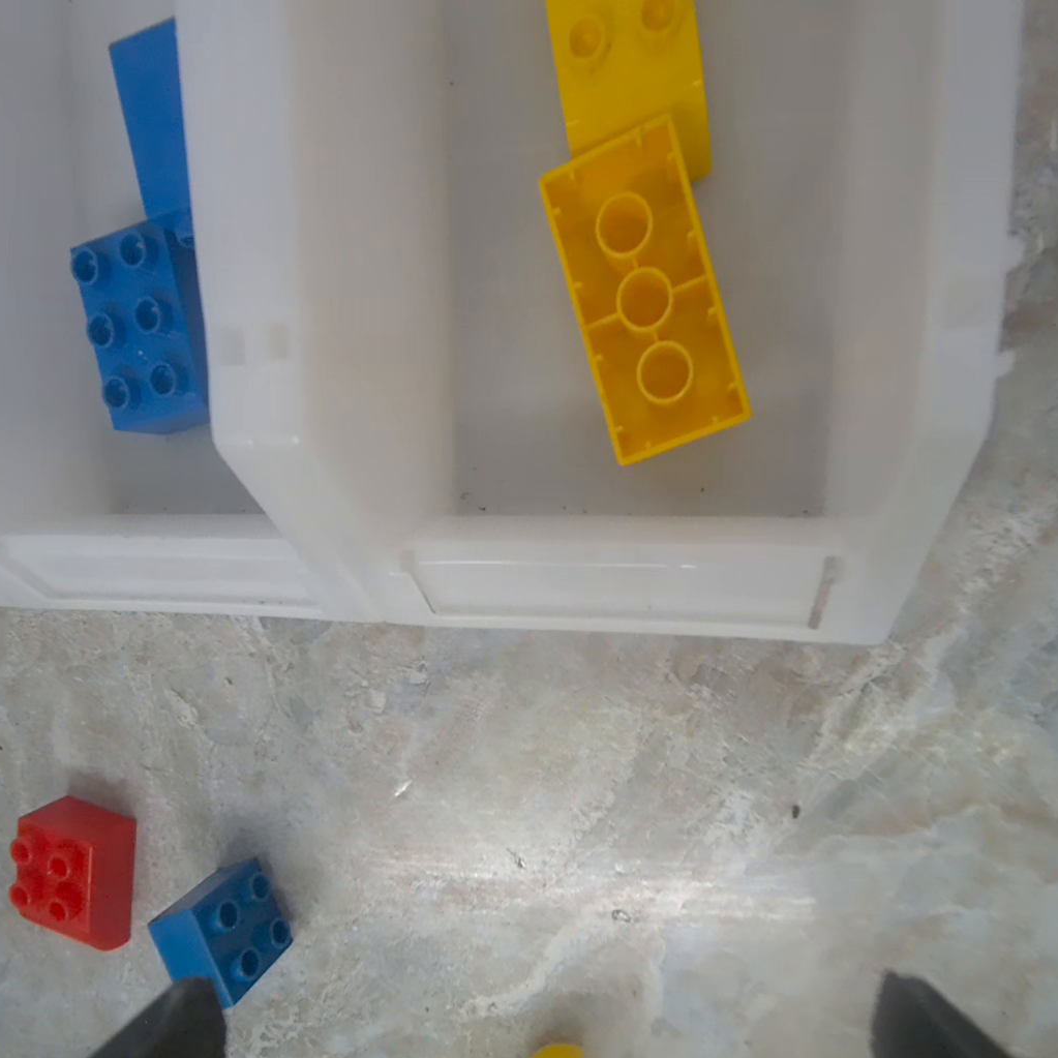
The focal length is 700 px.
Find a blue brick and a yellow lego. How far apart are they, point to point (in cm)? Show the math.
Blue brick: pixel (218, 933), depth ≈ 21.5 cm
Yellow lego: pixel (625, 44), depth ≈ 15.3 cm
Difference across the image ≈ 24.1 cm
Depth difference = 21.5 - 15.3 = 6.2 cm
Straight-line distance = sqrt(difference across the image^2 + depth difference^2) = sqrt(24.1^2 + 6.2^2) = 24.9 cm
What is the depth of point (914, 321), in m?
0.104
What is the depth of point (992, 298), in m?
0.098
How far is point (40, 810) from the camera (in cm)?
24.6
